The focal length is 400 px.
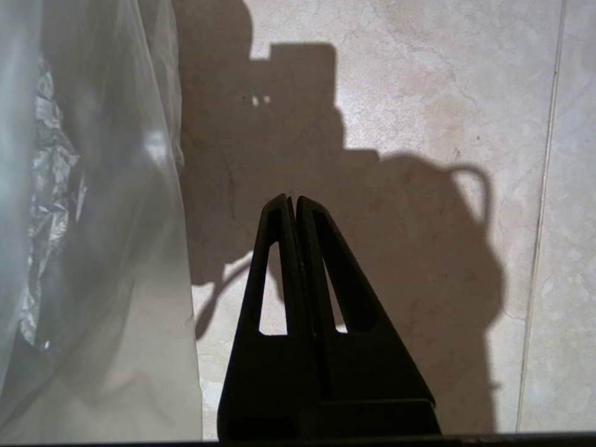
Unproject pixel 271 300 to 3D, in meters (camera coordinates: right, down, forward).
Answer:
(-0.021, 0.060, 0.314)

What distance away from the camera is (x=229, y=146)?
0.30m

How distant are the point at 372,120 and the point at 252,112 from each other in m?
0.09

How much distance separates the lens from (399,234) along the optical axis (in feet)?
1.05

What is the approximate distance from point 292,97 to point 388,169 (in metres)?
0.09

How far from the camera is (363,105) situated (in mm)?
297

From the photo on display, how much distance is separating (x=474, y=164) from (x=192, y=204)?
8.44 inches

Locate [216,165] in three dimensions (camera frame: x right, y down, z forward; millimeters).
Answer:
(-63, -45, 306)

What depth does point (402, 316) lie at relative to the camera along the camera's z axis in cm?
33.6

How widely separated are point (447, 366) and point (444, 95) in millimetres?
218

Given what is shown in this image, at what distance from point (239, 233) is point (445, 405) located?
23.1 cm

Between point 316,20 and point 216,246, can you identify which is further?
point 216,246

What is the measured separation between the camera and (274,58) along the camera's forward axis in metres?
0.29

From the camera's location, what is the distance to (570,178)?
31.1cm

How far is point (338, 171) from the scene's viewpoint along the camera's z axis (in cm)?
30.9

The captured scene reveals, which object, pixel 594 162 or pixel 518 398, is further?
pixel 518 398

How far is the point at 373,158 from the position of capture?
30.7 centimetres

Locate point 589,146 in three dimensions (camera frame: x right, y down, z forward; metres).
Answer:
(0.209, -0.056, 0.306)

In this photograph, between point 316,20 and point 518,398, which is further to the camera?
point 518,398

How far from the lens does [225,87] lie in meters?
0.29

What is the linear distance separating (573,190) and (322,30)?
21.9cm
